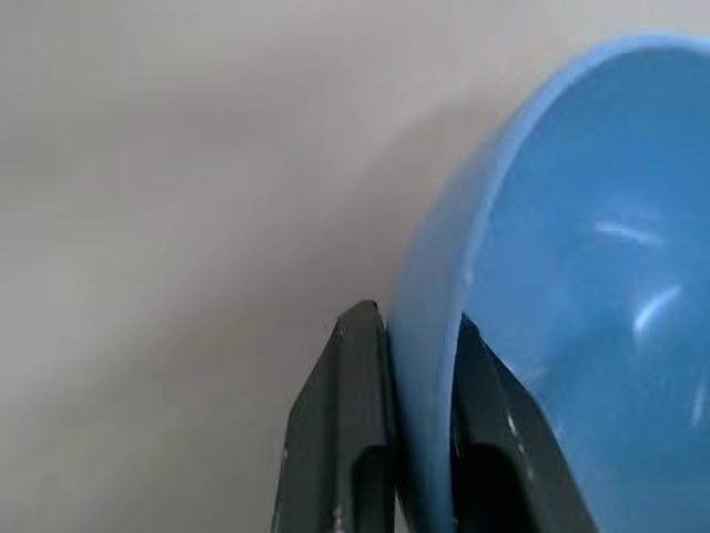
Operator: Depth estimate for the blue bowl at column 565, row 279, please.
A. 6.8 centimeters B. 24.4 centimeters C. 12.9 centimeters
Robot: C
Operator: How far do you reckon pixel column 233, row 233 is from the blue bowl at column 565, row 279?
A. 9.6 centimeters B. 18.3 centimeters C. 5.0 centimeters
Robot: A
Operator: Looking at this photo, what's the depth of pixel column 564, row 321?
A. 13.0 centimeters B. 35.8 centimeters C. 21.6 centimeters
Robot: A
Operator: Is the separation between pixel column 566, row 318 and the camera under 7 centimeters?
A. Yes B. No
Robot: B
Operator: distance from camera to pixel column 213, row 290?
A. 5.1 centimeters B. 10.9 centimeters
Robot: B
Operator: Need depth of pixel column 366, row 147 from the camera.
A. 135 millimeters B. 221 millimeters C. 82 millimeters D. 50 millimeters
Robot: A
